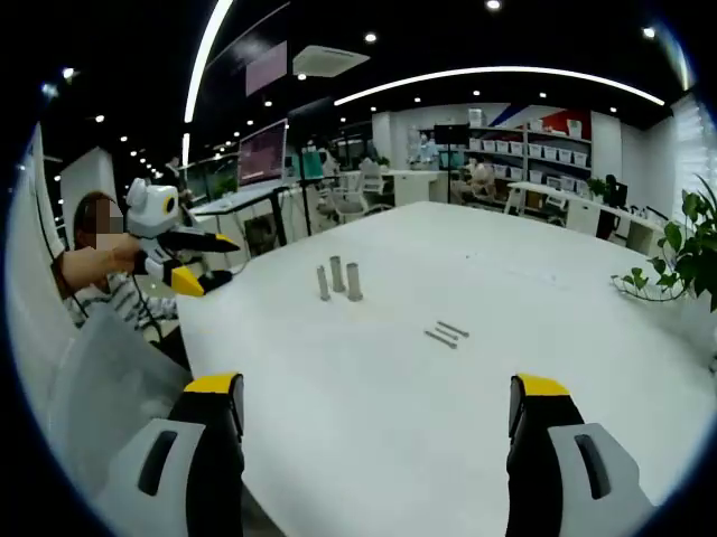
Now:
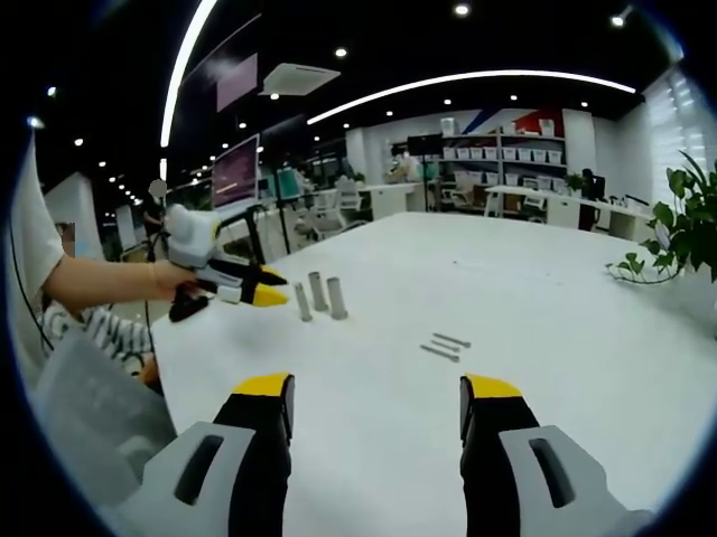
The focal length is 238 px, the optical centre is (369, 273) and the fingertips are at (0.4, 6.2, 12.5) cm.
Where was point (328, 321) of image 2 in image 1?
[345, 302]
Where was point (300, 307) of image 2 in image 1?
[320, 287]
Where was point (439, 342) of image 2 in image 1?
[442, 330]
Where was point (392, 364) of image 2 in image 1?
[398, 345]
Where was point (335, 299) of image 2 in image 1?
[353, 282]
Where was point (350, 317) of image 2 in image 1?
[364, 299]
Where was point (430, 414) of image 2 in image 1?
[426, 393]
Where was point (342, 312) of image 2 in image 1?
[358, 295]
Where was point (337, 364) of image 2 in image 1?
[349, 341]
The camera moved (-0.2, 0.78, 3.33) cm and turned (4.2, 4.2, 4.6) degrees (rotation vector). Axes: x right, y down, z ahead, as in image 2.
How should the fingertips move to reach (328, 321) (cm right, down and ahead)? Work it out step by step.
Same point in image 1: (345, 302)
Lens distortion: small
With the camera's turn undone = (345, 302) rotated by (-4.2, -4.2, -4.6) degrees = (330, 323)
Shift in x = 330 - 328 = 2 px, too small to triangulate
Estimated depth ≈ 36.1 cm
Right of the camera ≈ -6.3 cm
Down from the camera ≈ 7.5 cm
Offset = (right, down, depth) - fingertips = (-6.3, 7.5, 36.1) - (0.4, 6.2, 12.5) = (-6.7, 1.3, 23.6) cm
Is that point where the fingertips would close? no
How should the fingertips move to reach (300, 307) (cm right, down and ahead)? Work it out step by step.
Same point in image 1: (320, 287)
Lens distortion: small
With the camera's turn undone = (320, 287) rotated by (-4.2, -4.2, -4.6) degrees = (303, 310)
Shift in x = 303 - 300 = 3 px, too small to triangulate
Estimated depth ≈ 36.5 cm
Right of the camera ≈ -10.9 cm
Down from the camera ≈ 5.3 cm
Offset = (right, down, depth) - fingertips = (-10.9, 5.3, 36.5) - (0.4, 6.2, 12.5) = (-11.3, -0.9, 24.0) cm
Is that point where the fingertips would close? no
